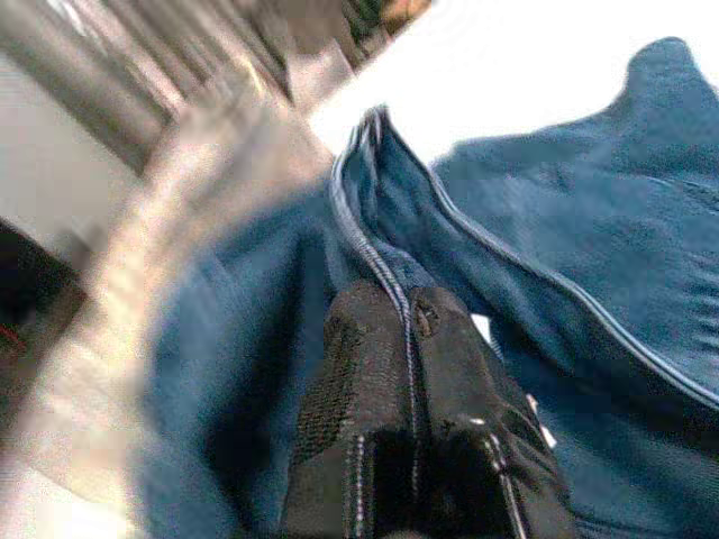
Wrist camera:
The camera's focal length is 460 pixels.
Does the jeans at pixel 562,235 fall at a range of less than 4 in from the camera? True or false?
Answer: False.
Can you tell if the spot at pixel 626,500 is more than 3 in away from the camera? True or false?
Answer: True.
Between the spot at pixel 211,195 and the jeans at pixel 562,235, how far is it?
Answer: 6.1 in.
